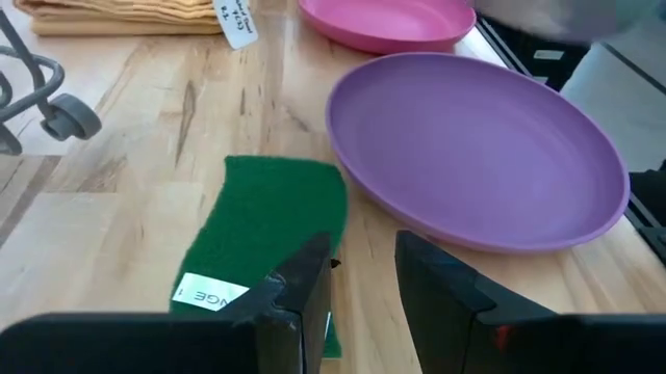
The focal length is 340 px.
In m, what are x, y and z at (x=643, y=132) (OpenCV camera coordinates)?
(1.534, -0.289, 1.663)

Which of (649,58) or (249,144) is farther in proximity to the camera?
(649,58)

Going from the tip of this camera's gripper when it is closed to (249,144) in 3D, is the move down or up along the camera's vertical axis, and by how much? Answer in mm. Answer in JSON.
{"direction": "up", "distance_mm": 50}

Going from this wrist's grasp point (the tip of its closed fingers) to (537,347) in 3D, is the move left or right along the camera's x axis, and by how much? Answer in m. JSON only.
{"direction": "right", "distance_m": 0.017}

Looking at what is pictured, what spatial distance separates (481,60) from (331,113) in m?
0.152

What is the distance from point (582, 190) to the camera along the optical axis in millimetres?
214

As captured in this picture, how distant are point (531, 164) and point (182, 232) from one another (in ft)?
0.770

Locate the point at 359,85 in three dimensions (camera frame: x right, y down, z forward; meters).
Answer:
(0.019, -0.082, 0.265)

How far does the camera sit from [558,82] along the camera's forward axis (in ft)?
1.799

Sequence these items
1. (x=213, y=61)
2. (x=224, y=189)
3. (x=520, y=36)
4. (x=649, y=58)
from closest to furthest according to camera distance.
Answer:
(x=224, y=189)
(x=213, y=61)
(x=520, y=36)
(x=649, y=58)

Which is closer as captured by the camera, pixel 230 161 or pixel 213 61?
pixel 230 161

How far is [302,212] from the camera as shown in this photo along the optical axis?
0.178 metres

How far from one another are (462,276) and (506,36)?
1.736ft

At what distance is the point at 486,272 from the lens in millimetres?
182

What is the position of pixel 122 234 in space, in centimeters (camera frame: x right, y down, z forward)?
(-11.4, 2.3, 17.8)

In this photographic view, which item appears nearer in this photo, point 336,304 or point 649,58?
point 336,304

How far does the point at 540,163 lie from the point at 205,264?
23.1cm

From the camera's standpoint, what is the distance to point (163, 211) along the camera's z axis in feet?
0.624

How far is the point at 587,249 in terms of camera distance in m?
0.198

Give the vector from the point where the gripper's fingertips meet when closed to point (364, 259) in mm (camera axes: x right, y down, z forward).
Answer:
(5, 18, 71)

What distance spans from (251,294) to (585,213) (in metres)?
0.212

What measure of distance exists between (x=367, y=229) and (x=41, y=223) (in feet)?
0.577

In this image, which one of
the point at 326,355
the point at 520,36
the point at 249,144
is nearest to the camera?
the point at 326,355

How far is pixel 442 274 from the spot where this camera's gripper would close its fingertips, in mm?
37

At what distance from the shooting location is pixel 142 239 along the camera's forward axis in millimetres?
176

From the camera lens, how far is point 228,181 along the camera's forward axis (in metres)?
0.185

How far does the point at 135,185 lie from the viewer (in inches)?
7.92
